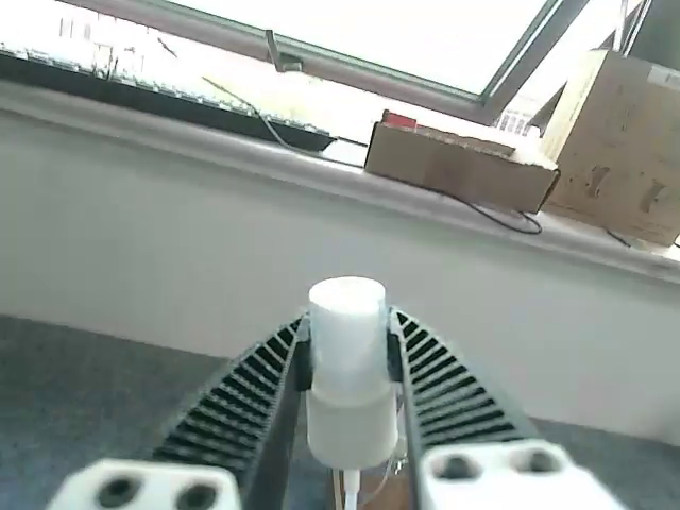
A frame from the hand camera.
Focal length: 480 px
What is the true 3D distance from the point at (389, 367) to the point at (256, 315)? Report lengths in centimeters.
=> 43.5 cm
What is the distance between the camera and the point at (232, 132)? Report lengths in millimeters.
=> 458 mm
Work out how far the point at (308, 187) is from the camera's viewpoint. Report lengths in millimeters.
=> 488 mm
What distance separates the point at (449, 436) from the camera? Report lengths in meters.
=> 0.083 m
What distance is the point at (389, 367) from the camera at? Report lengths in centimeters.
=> 12.3 cm
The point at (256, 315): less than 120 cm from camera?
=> yes
